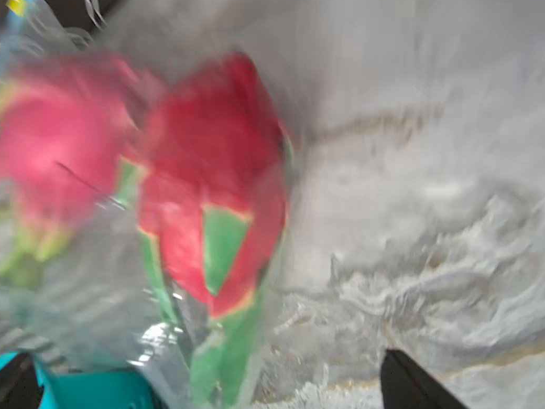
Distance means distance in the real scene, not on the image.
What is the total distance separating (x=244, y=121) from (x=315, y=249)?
0.304 feet

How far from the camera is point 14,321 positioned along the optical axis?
0.324 meters

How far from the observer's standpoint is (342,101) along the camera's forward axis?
0.240 metres

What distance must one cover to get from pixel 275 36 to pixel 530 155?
168 mm

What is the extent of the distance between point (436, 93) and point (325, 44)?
0.076 m

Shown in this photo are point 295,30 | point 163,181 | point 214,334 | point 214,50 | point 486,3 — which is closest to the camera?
point 163,181

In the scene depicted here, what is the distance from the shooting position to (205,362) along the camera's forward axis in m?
0.205

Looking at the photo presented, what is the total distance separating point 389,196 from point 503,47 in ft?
0.321

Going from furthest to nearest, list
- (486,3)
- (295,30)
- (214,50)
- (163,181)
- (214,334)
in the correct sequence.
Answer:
(214,50) > (295,30) > (486,3) > (214,334) > (163,181)

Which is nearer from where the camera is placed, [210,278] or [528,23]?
[210,278]

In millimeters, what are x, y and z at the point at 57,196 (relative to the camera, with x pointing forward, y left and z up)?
(213, 143, 4)

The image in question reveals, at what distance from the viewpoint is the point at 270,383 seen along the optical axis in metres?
0.237

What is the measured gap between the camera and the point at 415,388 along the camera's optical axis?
0.091 m

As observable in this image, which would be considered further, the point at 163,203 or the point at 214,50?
the point at 214,50

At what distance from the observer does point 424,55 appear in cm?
22.7

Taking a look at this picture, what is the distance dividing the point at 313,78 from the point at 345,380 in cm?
17.9

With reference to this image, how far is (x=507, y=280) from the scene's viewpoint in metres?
0.206

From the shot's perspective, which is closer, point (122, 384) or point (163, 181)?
point (163, 181)

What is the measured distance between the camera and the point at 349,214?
0.233 metres

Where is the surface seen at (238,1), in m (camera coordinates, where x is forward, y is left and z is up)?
(0.275, 0.029, 0.154)

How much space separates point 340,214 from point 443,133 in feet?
0.236

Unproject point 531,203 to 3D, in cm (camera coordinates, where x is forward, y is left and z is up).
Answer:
(20.5, -12.9, 0.2)

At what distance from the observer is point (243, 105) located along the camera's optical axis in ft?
0.625
